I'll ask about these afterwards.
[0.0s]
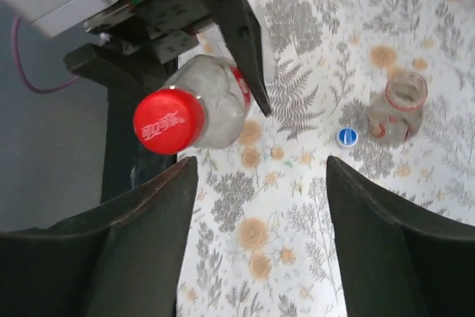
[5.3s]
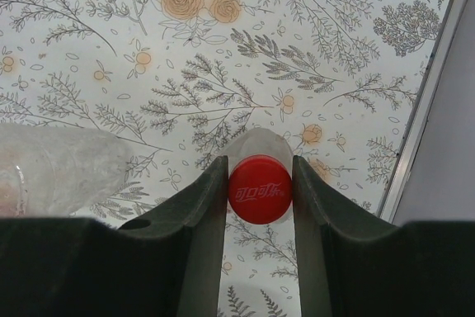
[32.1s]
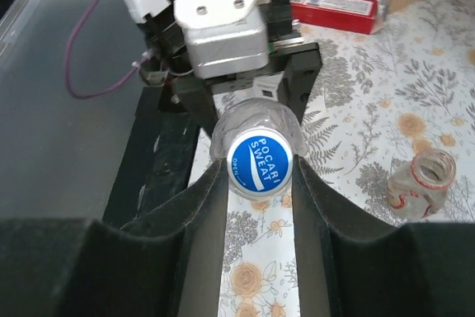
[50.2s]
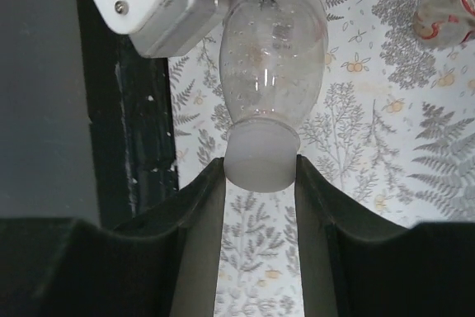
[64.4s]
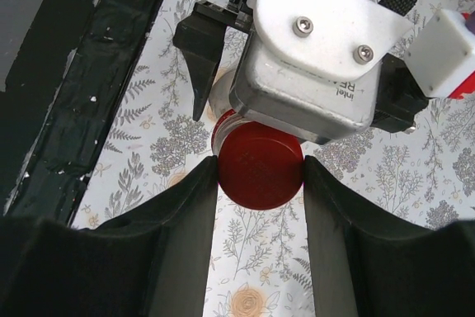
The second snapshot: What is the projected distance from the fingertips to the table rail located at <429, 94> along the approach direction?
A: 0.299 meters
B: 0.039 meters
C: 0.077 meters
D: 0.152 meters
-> D
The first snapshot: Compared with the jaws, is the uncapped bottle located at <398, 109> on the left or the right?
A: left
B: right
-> B
